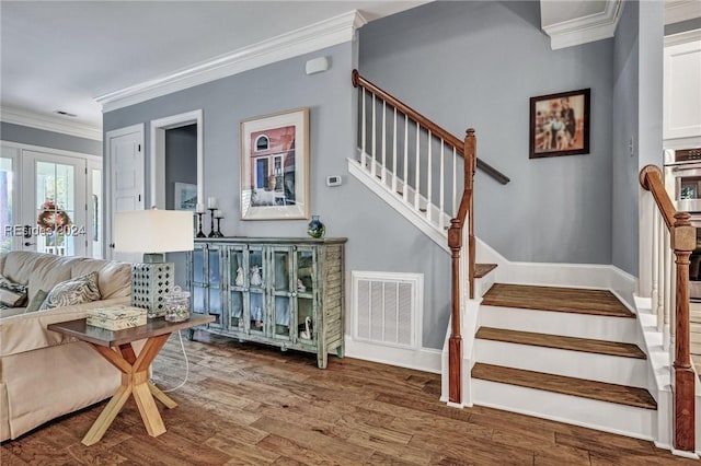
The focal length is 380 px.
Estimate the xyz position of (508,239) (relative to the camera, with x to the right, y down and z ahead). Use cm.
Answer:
(152, 6, 362)

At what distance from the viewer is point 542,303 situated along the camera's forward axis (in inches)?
109

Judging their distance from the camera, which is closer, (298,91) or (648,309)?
(648,309)

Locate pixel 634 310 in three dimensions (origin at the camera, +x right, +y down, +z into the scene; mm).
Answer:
(1844, 501, 2449)

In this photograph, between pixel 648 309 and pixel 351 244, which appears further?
pixel 351 244

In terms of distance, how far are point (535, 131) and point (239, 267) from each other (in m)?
3.01

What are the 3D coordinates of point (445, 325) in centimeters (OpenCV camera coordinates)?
(74, 73, 296)

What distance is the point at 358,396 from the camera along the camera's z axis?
2539mm

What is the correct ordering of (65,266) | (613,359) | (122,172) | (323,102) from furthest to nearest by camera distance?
(122,172), (323,102), (65,266), (613,359)

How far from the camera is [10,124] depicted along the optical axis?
5664 mm

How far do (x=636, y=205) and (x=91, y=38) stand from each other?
481 centimetres

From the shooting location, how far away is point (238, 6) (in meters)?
3.12

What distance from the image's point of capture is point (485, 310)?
2.83 metres

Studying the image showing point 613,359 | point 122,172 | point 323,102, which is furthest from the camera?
point 122,172

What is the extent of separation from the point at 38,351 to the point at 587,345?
10.7 ft

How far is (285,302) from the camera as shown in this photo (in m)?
3.28

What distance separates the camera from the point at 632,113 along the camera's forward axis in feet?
8.55

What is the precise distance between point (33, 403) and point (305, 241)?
1.91 metres

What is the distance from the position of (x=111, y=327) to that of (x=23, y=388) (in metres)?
0.59

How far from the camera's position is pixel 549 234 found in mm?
3457

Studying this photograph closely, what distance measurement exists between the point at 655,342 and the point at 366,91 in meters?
3.08

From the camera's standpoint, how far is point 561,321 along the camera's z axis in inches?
102

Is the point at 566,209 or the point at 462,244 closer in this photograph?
the point at 462,244
